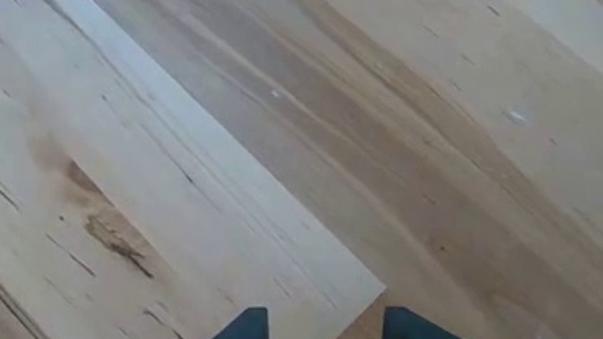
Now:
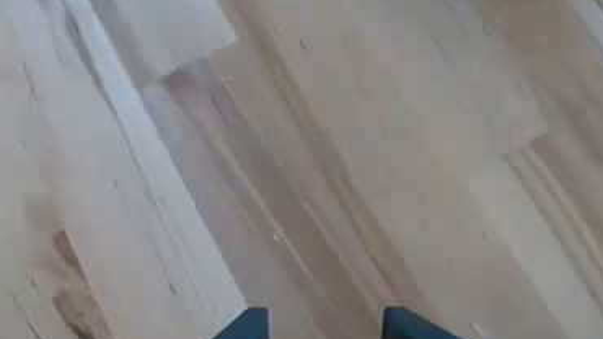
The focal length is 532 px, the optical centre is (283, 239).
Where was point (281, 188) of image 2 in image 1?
[264, 42]
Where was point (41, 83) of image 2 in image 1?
[2, 27]
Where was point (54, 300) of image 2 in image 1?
[86, 227]
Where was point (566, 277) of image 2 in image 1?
out of view
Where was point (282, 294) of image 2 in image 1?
[301, 149]
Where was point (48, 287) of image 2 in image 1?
[75, 217]
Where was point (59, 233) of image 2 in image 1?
[69, 164]
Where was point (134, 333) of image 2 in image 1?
[167, 233]
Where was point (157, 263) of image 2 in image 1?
[167, 159]
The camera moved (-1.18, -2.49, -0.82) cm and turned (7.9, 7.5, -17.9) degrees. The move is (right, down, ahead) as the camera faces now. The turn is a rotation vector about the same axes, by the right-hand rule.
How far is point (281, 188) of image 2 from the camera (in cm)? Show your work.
In image 1: (264, 42)
Lens distortion: small
Corrected for the turn = (264, 42) rotated by (-7.9, -7.5, 17.9) degrees = (245, 113)
Parallax in y = 113 - 188 = -75 px
Pixels from centre = 113 - 239 = -126 px
Depth = (focal length × move down - pixels from centre × move ahead) / parallax = (532 × (-2.49) - (-126) × (-0.82)) / (-75) = (-1324.68 - 103.32) / (-75) = -1428 / (-75) = 19.0 cm
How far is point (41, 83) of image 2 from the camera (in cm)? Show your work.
In image 1: (2, 27)
Lens distortion: small
Corrected for the turn = (2, 27) rotated by (-7.9, -7.5, 17.9) degrees = (-2, 9)
Parallax in y = 9 - 83 = -74 px
Pixels from centre = 9 - 239 = -230 px
Depth = (focal length × move down - pixels from centre × move ahead) / parallax = (532 × (-2.49) - (-230) × (-0.82)) / (-74) = (-1324.68 - 188.6) / (-74) = -1513.28 / (-74) = 20.4 cm
